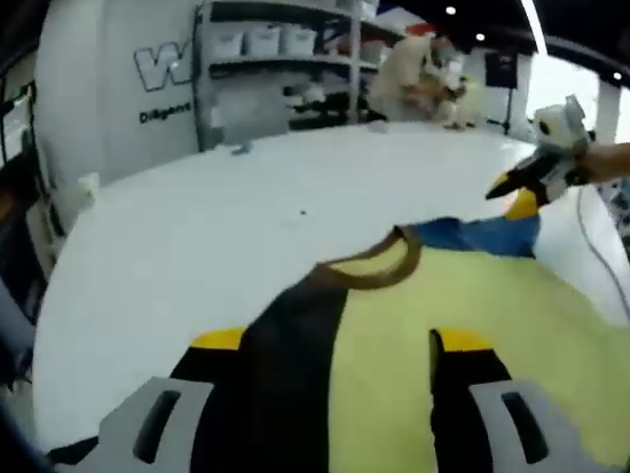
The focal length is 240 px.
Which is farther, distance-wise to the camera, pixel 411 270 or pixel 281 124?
pixel 281 124

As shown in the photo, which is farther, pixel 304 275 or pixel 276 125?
pixel 276 125

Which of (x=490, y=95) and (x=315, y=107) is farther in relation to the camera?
(x=490, y=95)

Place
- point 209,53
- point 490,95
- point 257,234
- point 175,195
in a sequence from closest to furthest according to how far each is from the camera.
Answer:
point 257,234
point 175,195
point 209,53
point 490,95

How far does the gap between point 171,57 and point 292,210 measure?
242.1cm

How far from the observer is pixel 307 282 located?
0.249m

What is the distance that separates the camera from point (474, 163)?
2.095ft

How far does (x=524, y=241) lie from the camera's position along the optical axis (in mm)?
274

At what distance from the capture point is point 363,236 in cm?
32.2

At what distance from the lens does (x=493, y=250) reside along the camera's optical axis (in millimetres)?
270

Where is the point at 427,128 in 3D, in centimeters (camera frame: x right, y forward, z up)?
(62.1, 116.1, 60.1)

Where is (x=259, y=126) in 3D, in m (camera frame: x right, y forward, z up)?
(-0.414, 1.596, 0.779)

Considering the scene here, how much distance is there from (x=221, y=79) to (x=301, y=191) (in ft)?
7.622

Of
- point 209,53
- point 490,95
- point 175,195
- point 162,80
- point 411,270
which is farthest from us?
point 490,95

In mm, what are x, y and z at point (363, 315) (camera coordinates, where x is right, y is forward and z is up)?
(43, 212, -72)

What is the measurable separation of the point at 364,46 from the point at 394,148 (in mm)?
2368

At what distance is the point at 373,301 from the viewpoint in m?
0.223

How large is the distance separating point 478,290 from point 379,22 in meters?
2.994

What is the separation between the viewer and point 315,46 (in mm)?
2312

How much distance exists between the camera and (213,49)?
137.6cm

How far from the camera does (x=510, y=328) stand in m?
0.171

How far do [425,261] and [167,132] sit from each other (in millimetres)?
2516

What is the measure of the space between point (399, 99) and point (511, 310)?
1486 millimetres
